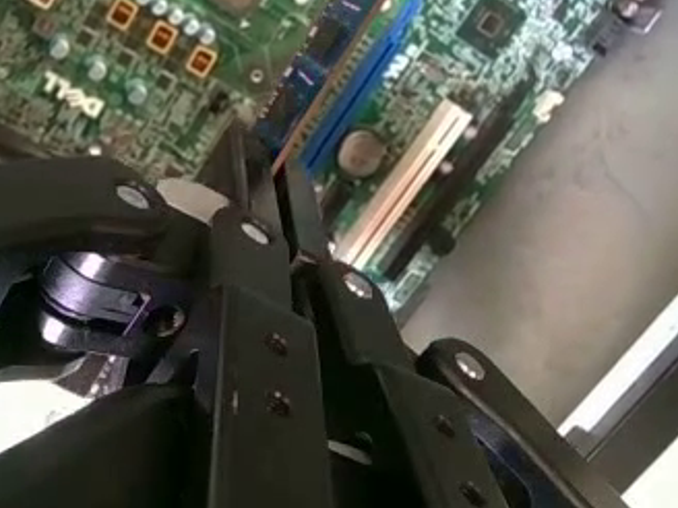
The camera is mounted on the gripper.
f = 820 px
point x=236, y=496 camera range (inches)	2.7
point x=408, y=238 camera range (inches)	14.9
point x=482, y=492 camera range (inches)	3.4
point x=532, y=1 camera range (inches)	13.7
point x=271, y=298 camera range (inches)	4.3
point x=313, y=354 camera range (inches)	3.7
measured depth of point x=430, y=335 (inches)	14.8
